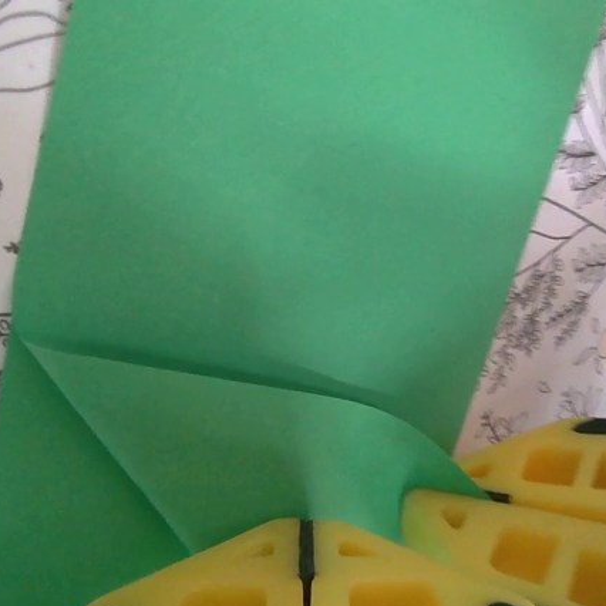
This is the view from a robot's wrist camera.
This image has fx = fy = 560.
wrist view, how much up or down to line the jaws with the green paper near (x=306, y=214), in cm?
5.1 cm up
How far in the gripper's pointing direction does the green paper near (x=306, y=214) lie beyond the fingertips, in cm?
~2.3 cm
